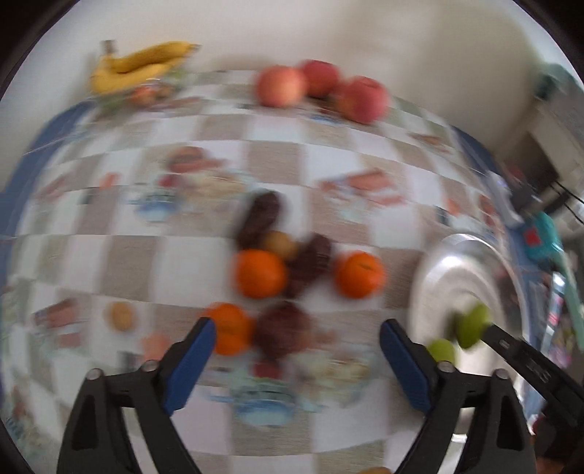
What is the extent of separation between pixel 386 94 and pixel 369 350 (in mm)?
338

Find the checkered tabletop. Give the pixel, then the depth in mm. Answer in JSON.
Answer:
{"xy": [204, 252], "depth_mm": 179}

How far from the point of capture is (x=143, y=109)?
9.51 inches

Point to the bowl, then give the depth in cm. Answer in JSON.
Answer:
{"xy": [471, 263], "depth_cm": 21.8}

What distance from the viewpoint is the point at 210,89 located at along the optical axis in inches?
11.08

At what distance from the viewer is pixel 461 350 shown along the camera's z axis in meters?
0.181

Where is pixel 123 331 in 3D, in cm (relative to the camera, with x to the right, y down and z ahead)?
(-13.5, 5.9, 13.0)

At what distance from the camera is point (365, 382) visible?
0.520ft

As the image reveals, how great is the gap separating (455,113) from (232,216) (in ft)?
1.925

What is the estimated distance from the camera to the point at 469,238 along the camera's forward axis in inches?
7.91

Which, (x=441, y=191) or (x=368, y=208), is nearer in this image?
(x=368, y=208)

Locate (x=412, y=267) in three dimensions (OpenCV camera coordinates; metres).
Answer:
(0.120, 0.011, 0.208)

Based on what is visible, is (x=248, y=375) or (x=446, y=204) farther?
(x=446, y=204)

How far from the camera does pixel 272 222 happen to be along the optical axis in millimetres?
171

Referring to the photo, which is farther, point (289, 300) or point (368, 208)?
point (368, 208)

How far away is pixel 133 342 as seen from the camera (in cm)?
13.8

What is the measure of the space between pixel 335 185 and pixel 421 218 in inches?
4.31

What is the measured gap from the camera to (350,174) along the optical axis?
23.2 cm
